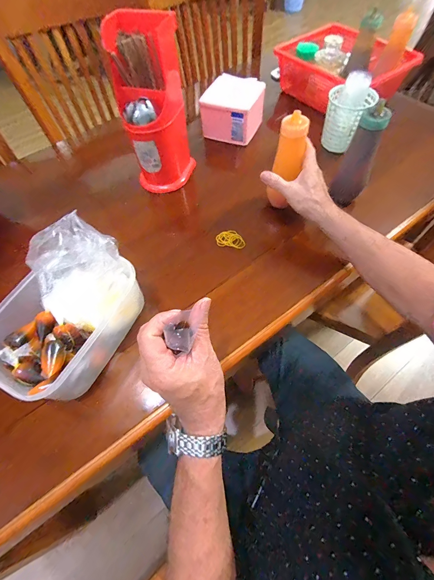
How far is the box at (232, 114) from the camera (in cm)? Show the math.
Edge pixels: (233, 75), (233, 144)
Physical size ≈ 17.7 cm
Size in the image = 144 - 75 = 69 px
Focal length ≈ 270 px
Distance from the camera = focal length * physical size / size in the image = 270 * 17.7 / 69 = 69.3 cm
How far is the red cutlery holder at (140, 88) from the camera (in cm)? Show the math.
Edge pixels: (135, 8), (160, 193)
Physical size ≈ 37.7 cm
Size in the image = sqrt((160 - 135)^2 + (193 - 8)^2) = 187 px
Distance from the camera = focal length * physical size / size in the image = 270 * 37.7 / 187 = 54.4 cm
